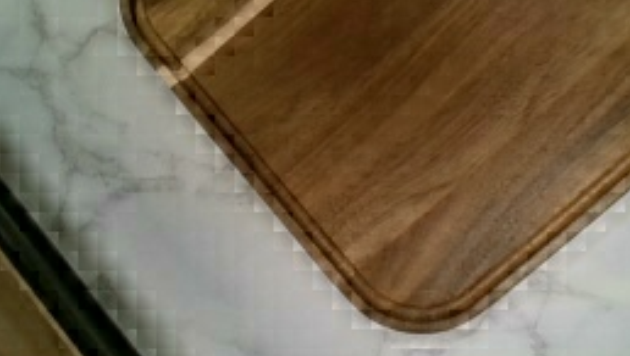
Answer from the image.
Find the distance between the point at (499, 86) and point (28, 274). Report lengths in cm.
27.1 centimetres
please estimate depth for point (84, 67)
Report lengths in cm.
49.5 centimetres
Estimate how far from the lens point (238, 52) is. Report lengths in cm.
46.0 centimetres
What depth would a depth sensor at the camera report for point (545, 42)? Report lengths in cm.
42.0 centimetres
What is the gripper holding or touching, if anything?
The gripper isn't seen holding or touching anything in this view.
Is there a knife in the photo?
No, there is no knife in view.
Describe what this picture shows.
A brown wooden board with rounded corners, a groove along its edge and a pale stripe lies on a white surface with grey marble veining, and a dark edge next to a tan area shows at the lower left.
